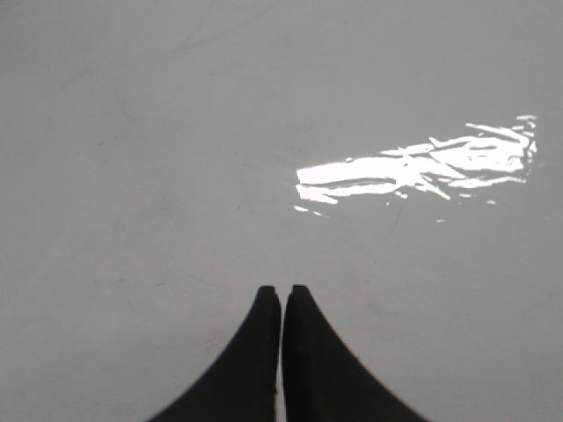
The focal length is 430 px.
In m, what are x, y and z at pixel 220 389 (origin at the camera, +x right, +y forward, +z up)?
(-0.010, 0.068, -0.031)

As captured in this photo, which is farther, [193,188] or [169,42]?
[169,42]

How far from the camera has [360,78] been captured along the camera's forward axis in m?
0.27

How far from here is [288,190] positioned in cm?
24.2

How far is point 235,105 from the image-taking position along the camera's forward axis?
0.27 m

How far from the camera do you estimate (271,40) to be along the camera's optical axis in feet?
0.94

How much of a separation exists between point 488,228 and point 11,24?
32.8cm

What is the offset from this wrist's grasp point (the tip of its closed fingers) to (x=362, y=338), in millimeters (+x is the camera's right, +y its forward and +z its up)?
(40, 94, -37)

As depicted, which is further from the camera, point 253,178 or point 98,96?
point 98,96

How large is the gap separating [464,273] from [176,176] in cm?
16.2

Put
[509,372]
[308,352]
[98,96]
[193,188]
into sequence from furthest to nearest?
[98,96]
[193,188]
[509,372]
[308,352]

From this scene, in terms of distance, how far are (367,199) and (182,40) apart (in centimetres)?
16.1

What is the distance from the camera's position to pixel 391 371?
204mm

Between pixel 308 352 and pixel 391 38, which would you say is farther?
pixel 391 38

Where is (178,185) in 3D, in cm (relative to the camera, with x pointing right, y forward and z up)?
(-5.9, 24.5, 0.5)

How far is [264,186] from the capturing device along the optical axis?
0.24m

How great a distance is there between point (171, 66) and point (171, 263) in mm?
129

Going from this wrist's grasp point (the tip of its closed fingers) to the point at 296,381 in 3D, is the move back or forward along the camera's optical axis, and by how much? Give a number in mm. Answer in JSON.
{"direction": "back", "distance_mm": 35}

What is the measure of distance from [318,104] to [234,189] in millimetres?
74

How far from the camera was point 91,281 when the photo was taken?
22.6 cm

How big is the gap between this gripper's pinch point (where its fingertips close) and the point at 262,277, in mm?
109

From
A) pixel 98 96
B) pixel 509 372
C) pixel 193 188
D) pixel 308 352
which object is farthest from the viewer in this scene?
pixel 98 96

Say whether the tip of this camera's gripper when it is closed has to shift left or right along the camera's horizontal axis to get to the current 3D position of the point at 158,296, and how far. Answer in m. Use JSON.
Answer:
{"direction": "left", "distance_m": 0.062}

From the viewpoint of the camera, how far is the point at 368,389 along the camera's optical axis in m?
0.07

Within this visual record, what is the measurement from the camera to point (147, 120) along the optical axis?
0.26 metres

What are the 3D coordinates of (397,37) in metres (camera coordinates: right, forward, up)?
(0.074, 0.282, 0.101)

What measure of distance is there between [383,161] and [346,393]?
0.627 ft
